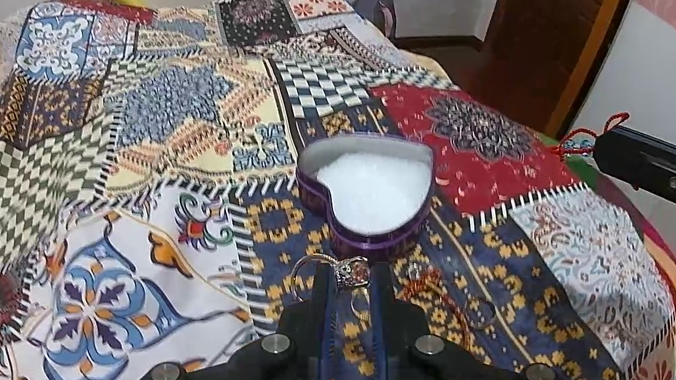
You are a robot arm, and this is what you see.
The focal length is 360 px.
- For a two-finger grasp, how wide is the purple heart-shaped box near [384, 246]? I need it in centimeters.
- 9.0 cm.
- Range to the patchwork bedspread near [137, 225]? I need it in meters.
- 0.208 m.
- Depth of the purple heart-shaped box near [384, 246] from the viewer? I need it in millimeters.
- 212 mm.
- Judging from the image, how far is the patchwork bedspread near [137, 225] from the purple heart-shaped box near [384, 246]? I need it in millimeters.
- 163 mm.
